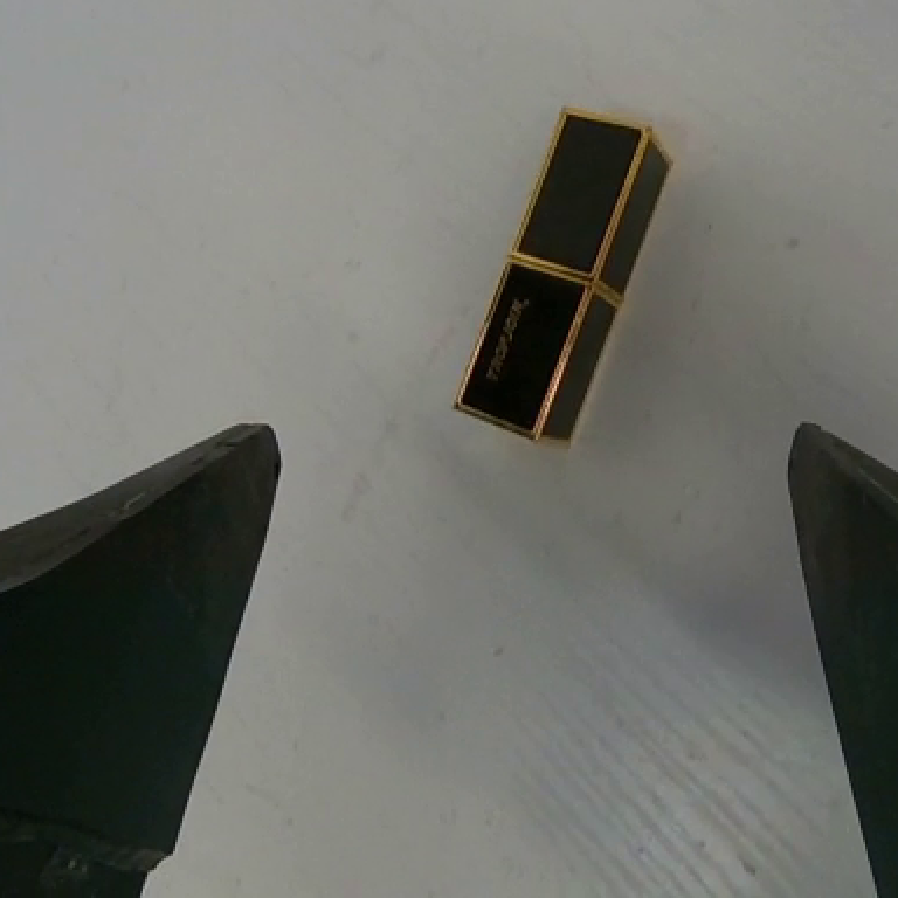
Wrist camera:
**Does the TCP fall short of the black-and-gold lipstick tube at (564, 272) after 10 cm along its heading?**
No

